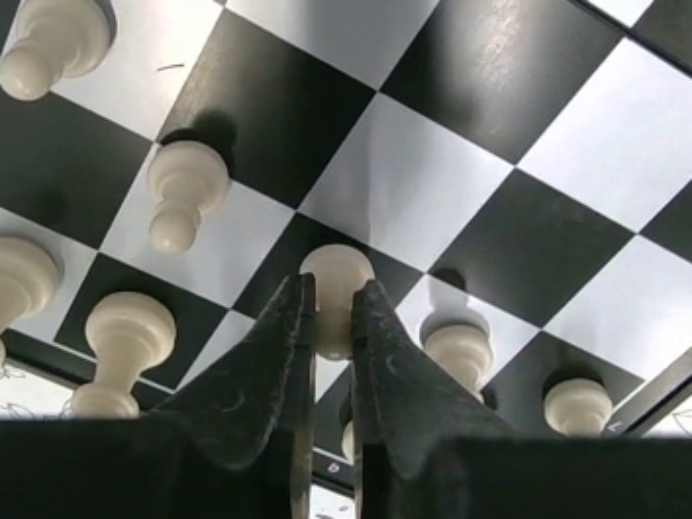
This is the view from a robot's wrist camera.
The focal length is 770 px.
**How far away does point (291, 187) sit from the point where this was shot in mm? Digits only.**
152

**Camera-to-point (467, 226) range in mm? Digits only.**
157

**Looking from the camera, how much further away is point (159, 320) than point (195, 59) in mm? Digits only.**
32

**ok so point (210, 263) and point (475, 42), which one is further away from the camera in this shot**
point (210, 263)

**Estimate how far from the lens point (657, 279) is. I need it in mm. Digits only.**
165

